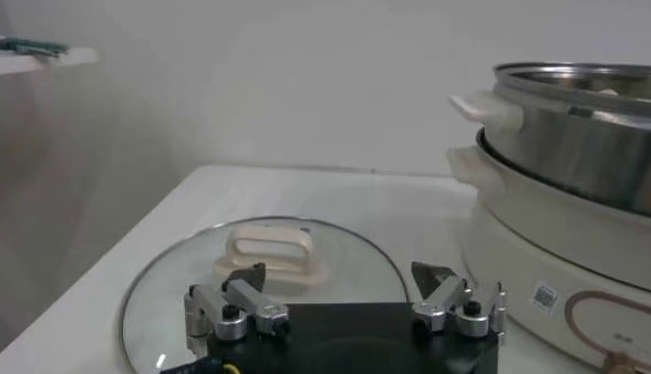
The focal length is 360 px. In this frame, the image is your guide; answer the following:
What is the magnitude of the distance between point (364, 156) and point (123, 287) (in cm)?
43.1

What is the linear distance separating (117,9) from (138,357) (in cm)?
54.9

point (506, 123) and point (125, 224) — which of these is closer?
point (506, 123)

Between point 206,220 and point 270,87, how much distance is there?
0.257 m

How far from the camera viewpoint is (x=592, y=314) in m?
0.277

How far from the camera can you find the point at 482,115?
12.18 inches

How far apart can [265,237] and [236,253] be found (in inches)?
1.70

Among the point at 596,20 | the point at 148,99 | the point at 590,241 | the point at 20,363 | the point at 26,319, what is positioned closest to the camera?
the point at 590,241

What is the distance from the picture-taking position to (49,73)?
62.8 cm

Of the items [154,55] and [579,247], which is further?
[154,55]

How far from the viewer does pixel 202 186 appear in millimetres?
595

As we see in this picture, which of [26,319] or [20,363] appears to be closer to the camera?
[20,363]

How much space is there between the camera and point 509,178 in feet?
1.032

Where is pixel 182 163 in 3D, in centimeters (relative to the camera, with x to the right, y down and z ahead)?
(-27.4, -4.5, 68.9)

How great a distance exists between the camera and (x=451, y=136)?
634 millimetres

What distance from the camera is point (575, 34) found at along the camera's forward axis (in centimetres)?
55.3

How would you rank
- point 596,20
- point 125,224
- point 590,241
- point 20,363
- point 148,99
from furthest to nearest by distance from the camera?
point 125,224 > point 148,99 > point 596,20 > point 20,363 > point 590,241

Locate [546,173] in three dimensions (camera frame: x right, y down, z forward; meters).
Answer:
(0.171, -0.011, 0.282)

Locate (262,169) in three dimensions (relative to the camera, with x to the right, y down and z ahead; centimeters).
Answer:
(-11.5, -3.1, 66.3)

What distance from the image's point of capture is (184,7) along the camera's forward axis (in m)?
0.574

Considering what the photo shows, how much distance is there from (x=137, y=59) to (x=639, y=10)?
0.787 metres

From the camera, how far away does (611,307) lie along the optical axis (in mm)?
267

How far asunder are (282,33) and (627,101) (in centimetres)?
48.0
